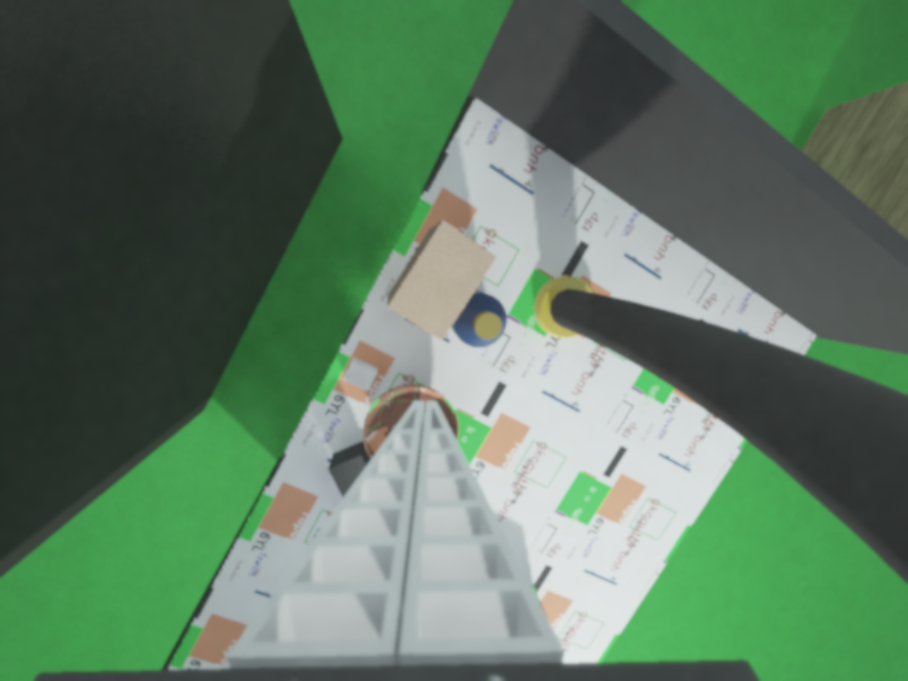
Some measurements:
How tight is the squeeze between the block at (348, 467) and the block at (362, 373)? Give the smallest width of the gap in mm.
83 mm
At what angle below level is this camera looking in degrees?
76 degrees
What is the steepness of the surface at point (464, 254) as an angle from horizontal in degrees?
0 degrees
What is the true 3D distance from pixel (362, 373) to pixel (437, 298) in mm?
194 mm
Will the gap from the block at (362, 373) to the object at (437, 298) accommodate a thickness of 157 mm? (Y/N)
N
